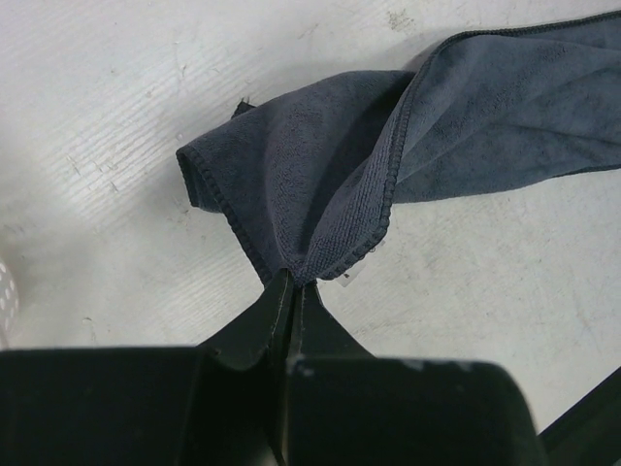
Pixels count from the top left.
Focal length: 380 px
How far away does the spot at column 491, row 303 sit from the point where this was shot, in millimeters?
348 mm

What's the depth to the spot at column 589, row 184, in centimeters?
34.6 cm

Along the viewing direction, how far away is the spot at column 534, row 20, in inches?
11.4 in

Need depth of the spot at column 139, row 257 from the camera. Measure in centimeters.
24.9 cm

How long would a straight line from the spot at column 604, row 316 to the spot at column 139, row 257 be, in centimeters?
45.6 cm

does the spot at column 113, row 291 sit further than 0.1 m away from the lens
yes

